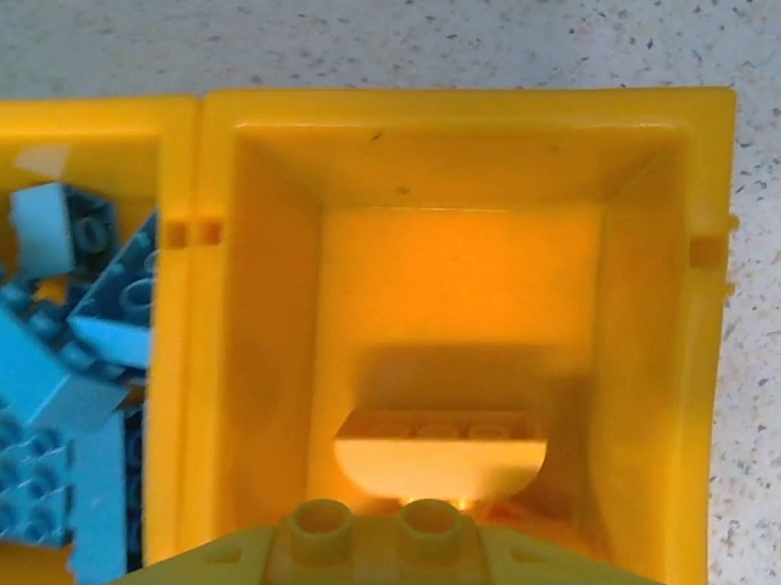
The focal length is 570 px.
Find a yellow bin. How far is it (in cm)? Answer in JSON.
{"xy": [406, 252], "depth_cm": 20.4}
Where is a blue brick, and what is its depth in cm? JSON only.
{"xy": [13, 341], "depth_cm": 16.7}
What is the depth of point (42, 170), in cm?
17.7
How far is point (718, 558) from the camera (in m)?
0.19
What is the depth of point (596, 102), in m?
0.12
